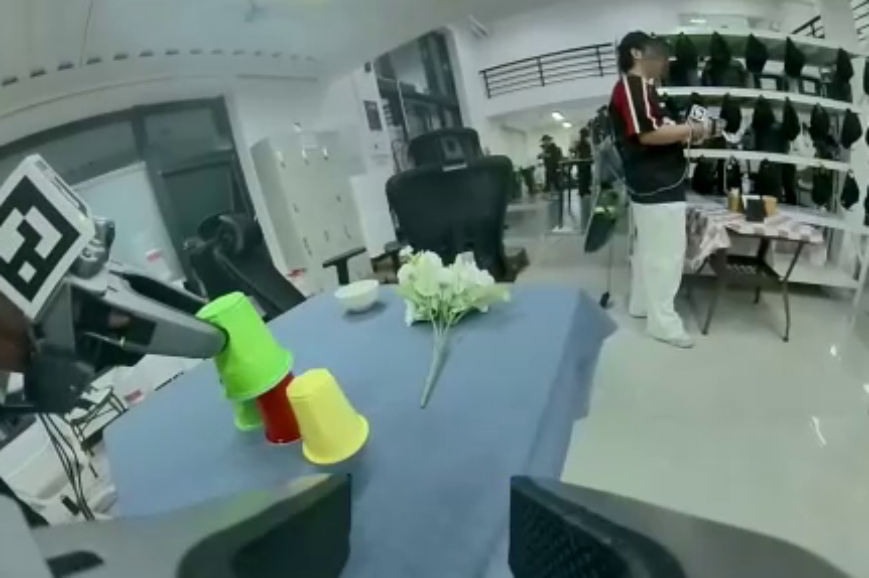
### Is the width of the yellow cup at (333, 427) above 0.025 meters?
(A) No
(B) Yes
(B) Yes

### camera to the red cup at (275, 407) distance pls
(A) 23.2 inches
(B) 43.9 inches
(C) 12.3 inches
(C) 12.3 inches

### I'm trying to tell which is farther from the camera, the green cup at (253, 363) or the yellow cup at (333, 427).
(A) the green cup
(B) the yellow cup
(B) the yellow cup

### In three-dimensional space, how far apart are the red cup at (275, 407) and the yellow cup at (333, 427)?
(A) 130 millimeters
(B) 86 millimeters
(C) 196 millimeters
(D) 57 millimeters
(B) 86 millimeters

